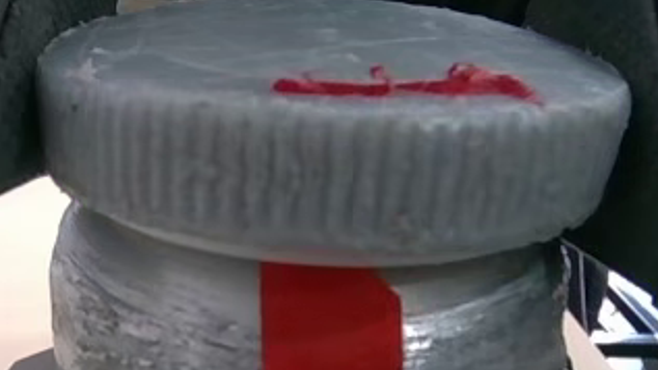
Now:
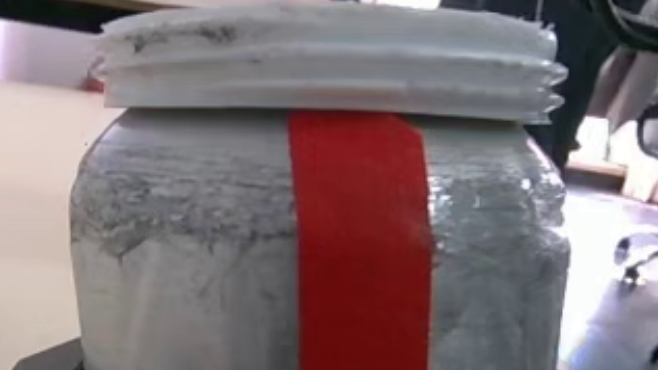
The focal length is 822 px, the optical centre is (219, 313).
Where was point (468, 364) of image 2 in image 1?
moved
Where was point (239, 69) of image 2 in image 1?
moved
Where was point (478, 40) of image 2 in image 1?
moved
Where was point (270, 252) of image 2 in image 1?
moved
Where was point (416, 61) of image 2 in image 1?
moved
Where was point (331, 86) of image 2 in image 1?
moved
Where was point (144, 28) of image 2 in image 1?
moved
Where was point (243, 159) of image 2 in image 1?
moved
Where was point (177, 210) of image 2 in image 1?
moved
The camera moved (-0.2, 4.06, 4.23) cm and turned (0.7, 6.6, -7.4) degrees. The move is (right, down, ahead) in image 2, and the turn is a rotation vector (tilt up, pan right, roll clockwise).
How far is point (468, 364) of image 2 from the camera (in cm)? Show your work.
In image 1: it moved, so can't triangulate
Estimated depth: about 6.4 cm
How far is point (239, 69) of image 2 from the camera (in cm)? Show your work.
In image 1: it moved, so can't triangulate
Estimated depth: about 6.6 cm
